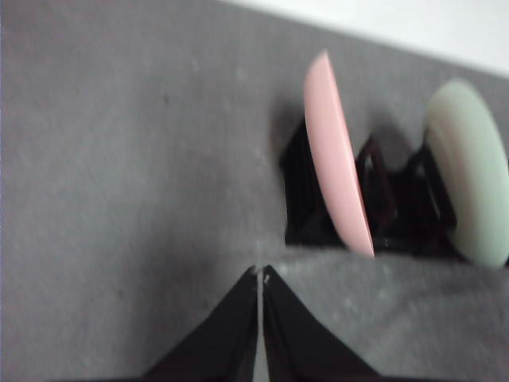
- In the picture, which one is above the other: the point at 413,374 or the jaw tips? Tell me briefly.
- The jaw tips appear above the point at 413,374 in the picture.
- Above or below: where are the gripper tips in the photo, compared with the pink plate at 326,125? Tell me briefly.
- The gripper tips appear below the pink plate at 326,125 in the photo.
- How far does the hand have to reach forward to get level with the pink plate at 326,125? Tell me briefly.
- Close to 7.1 in.
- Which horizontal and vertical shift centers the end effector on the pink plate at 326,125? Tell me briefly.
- 2.0 in to the right and 0.8 in up, then it's aligned.
